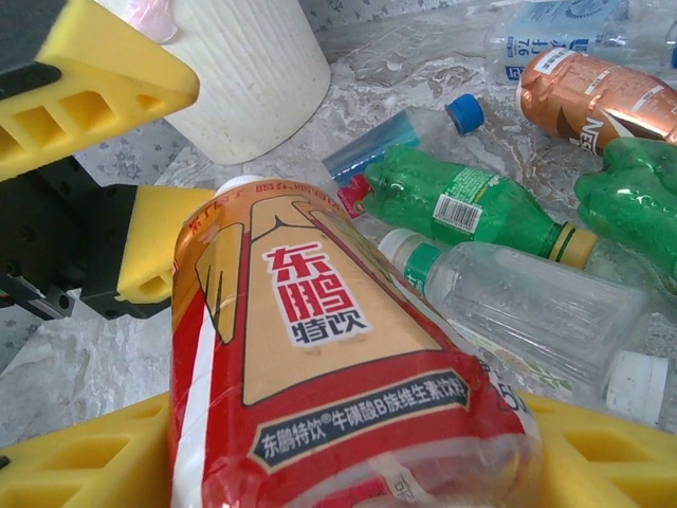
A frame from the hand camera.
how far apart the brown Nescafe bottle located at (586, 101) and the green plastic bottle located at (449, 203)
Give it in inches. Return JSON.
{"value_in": 4.6}
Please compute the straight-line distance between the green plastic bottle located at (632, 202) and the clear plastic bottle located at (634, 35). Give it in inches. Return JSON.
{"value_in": 6.1}
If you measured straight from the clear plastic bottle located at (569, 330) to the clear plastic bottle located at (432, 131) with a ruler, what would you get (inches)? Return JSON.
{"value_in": 9.0}
